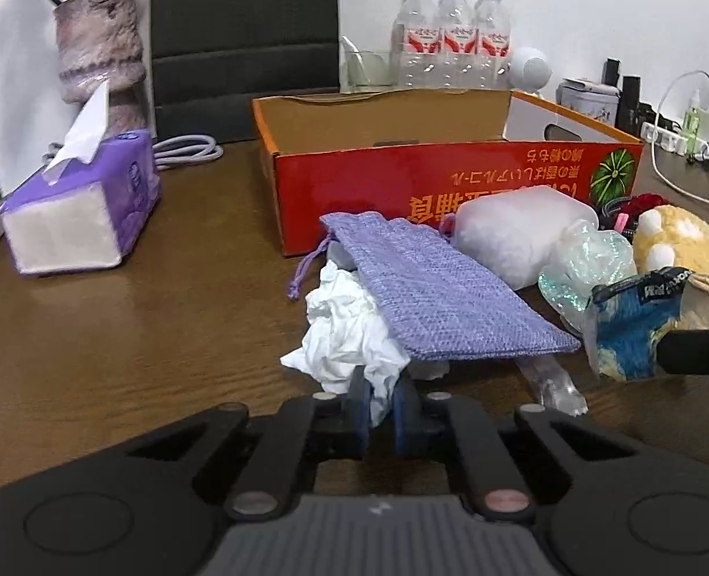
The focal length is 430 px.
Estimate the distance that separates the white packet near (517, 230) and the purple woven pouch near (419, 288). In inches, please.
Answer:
~3.5 inches.
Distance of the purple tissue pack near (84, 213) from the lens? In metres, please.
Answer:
~0.254 metres.
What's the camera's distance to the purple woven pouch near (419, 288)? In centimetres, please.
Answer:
~19.4 centimetres.
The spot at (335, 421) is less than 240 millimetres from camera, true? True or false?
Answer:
True.
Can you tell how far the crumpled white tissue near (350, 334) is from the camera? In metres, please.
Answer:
~0.164 metres.
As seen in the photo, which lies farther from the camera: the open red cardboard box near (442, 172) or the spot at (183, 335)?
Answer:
The open red cardboard box near (442, 172).
